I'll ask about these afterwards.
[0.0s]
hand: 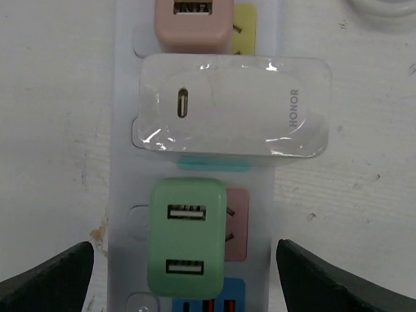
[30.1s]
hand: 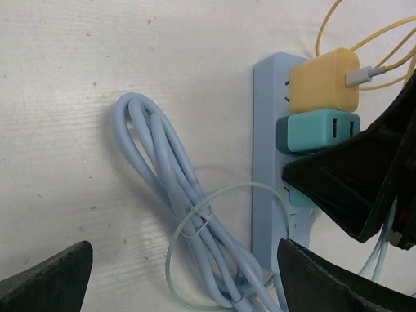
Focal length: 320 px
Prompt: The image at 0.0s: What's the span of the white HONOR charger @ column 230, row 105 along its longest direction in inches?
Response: 2.2

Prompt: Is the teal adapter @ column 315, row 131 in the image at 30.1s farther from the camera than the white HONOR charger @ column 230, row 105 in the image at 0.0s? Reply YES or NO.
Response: YES

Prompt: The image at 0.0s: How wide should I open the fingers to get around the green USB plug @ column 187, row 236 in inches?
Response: 1.0

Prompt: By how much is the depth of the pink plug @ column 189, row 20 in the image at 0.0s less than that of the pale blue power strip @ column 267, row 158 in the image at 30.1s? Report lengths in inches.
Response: 5.7

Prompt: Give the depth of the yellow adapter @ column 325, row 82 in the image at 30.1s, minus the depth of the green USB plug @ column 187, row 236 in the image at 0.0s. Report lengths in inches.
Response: 4.3

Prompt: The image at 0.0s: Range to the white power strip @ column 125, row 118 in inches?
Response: 6.0

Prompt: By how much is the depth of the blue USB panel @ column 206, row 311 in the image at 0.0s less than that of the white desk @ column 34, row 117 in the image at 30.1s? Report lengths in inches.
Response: 1.5

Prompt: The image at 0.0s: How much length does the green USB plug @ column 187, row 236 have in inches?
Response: 1.6

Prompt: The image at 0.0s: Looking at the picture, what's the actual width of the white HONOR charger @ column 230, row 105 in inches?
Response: 1.2

